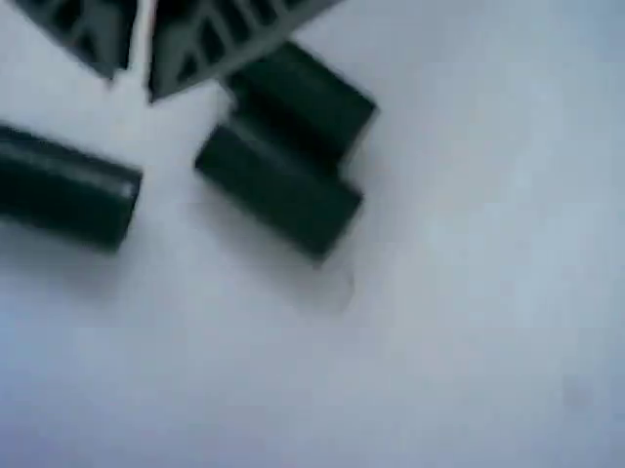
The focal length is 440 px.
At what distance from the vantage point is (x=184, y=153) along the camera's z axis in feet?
0.73

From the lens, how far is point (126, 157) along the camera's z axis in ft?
0.73

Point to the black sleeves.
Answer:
(278, 186)
